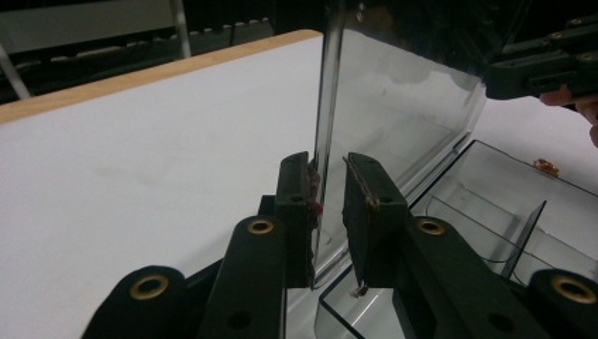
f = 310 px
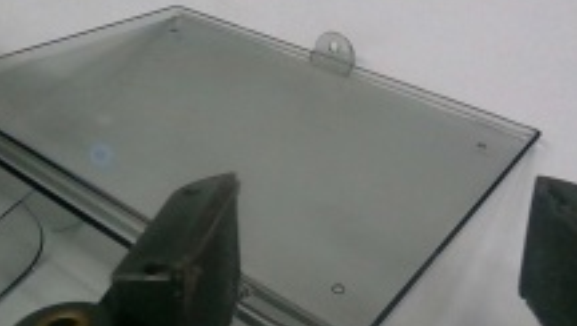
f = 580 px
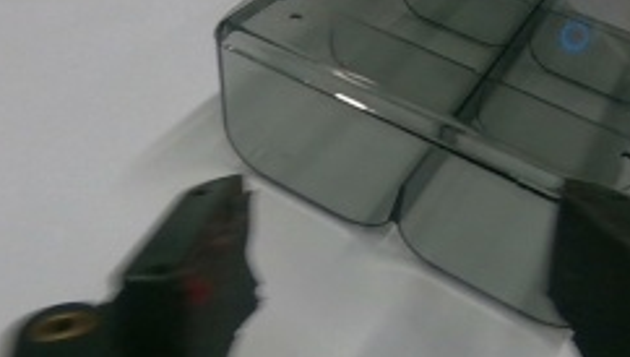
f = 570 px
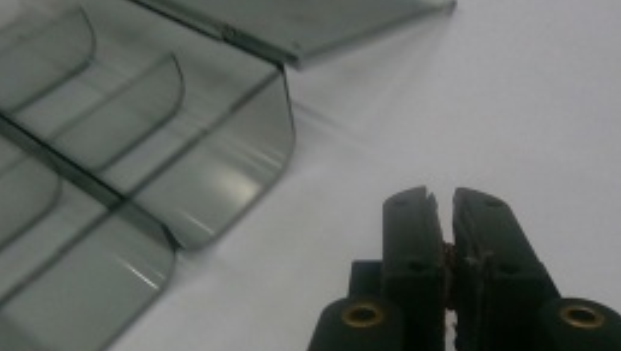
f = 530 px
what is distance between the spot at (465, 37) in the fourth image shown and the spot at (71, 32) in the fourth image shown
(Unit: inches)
Around 7.1 in.
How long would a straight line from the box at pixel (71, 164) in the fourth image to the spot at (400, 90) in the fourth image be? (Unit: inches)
It's about 5.2 in.
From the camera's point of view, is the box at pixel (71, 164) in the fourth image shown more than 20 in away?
No.
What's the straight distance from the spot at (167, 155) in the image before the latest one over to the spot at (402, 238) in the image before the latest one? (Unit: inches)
approx 3.2 in
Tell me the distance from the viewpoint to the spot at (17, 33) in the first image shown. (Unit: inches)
51.7 in from the camera.
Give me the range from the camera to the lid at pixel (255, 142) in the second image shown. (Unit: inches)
8.9 in or so.
